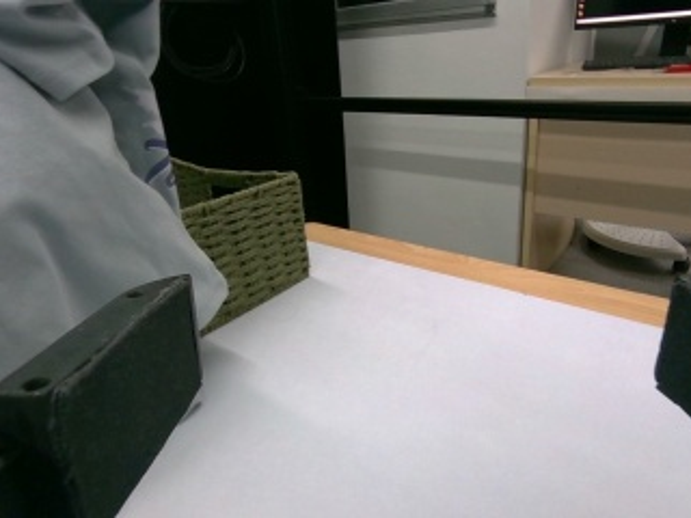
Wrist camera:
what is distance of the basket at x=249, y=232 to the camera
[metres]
Close to 0.465 m.

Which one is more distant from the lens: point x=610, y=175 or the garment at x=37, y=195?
Point x=610, y=175 is further.

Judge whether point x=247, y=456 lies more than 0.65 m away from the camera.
no

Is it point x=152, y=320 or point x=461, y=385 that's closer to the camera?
Point x=152, y=320 is nearer the lens.

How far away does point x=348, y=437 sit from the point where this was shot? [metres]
About 0.311 m from the camera.

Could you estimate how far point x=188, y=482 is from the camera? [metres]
It's 0.292 m away.

